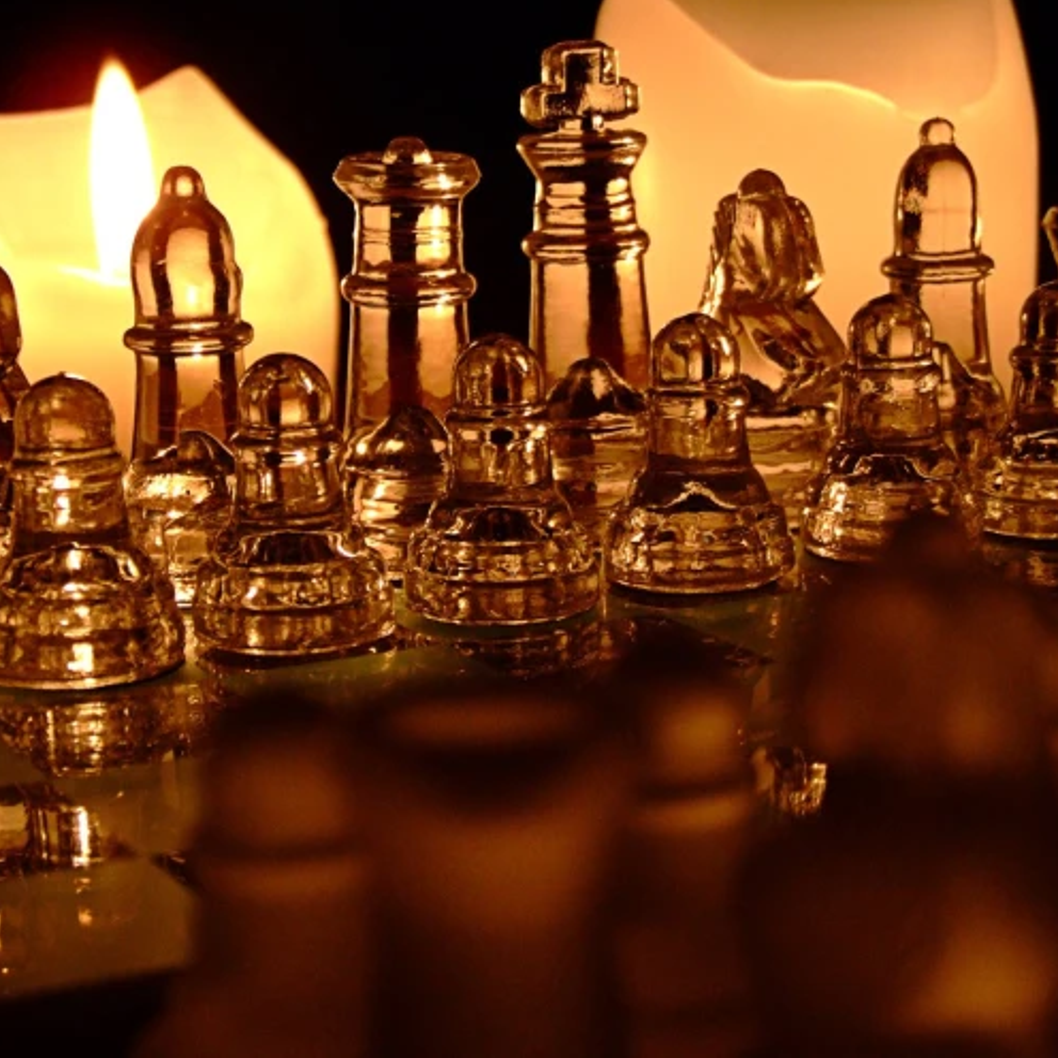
* **depth reading for the glass chess piece near (402,333):** 406 mm
* **the glass chess piece near (402,333) longest dimension:** 52 mm
* **true width of the candle flame:** 10 mm
* **the candle flame estimated length:** 33 mm
